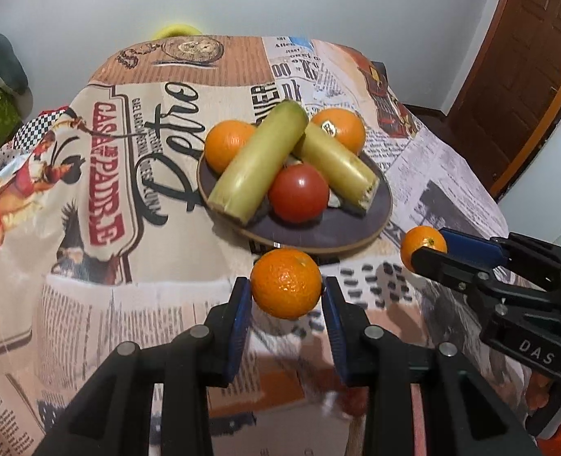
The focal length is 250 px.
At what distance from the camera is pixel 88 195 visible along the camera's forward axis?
0.639ft

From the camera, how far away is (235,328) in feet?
0.28

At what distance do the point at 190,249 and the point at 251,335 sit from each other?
8.2 cm

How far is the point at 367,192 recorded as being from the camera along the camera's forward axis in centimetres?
20.9

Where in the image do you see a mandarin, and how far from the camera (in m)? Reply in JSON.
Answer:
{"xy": [286, 283], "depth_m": 0.112}

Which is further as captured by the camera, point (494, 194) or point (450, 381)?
point (494, 194)

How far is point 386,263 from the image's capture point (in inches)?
8.21

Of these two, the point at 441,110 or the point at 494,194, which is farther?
the point at 441,110

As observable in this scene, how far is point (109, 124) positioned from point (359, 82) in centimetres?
42.4

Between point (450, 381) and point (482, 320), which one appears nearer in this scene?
point (450, 381)

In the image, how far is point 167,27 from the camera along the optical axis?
0.79m

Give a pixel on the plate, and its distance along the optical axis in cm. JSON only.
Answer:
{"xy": [320, 231], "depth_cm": 21.1}

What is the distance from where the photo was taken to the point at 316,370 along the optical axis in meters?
0.15

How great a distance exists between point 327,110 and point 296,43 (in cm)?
34.0

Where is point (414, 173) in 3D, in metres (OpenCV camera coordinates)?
(0.180, -0.072, 0.296)

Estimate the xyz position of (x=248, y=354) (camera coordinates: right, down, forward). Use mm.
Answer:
(-22, 85, 154)

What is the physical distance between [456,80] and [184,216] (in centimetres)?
233.8

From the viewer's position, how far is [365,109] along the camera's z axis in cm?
36.5

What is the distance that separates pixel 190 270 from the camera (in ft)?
0.60
